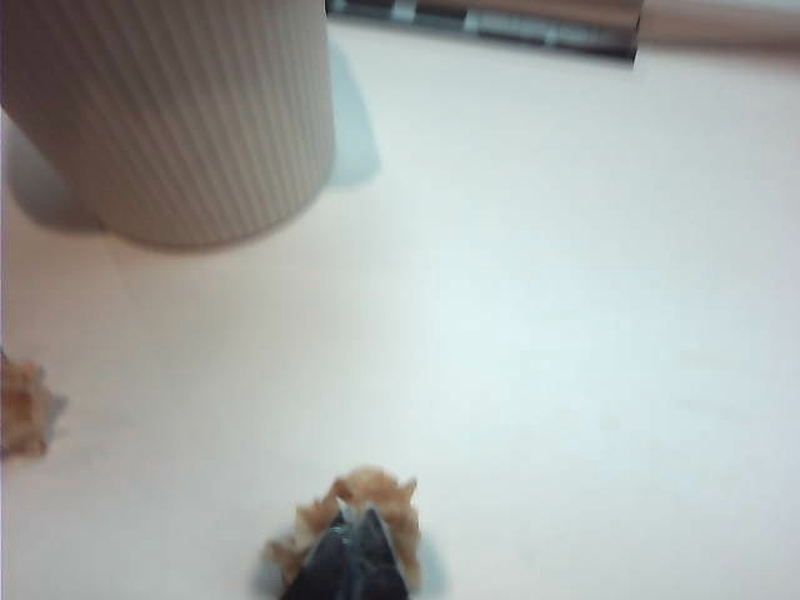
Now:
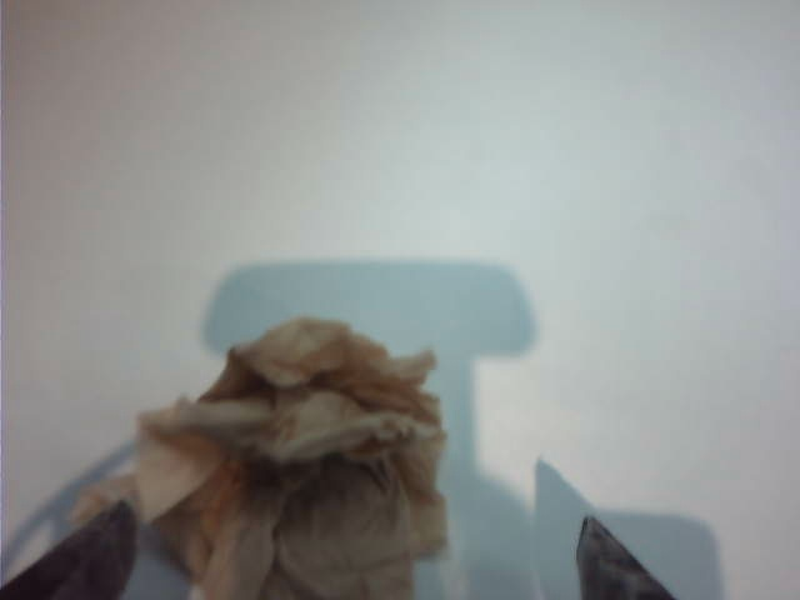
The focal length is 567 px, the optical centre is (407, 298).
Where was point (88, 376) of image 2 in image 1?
[239, 514]
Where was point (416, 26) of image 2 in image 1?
[406, 345]
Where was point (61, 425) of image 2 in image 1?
[224, 540]
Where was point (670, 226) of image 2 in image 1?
[524, 441]
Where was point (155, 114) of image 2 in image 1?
[279, 383]
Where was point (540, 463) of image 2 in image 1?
[466, 558]
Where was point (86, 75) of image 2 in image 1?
[245, 363]
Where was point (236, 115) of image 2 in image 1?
[319, 384]
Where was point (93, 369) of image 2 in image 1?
[242, 511]
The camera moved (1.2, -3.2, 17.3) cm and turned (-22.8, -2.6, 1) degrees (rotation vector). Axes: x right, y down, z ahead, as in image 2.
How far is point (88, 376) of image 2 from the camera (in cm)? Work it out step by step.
Match in image 1: (239, 514)
Lens distortion: small
With the camera's turn undone = (239, 514) rotated by (22.8, 2.6, -1) degrees = (278, 280)
Disparity in x = 278 − 88 = 190 px
Pixels from centre = 278 − 407 = -129 px
Depth = (focal length × move right − pixels from centre × move ahead) ÷ disparity = (567 × 1.2 − (-129) × 17.3) ÷ 190 = (680.4 − (-2231.7)) ÷ 190 = 2912.1 ÷ 190 = 15.3 cm
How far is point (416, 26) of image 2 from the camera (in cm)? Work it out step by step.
Match in image 1: (406, 345)
Lens distortion: small
With the camera's turn undone = (406, 345) rotated by (22.8, 2.6, -1) degrees = (431, 113)
Disparity in y = 113 − 26 = 87 px
Pixels from centre = 113 − 298 = -185 px
Depth = (focal length × move down − pixels from centre × move ahead) ÷ disparity = (567 × (-3.2) − (-185) × 17.3) ÷ 87 = (-1814.4 − (-3200.5)) ÷ 87 = 1386.1 ÷ 87 = 15.9 cm
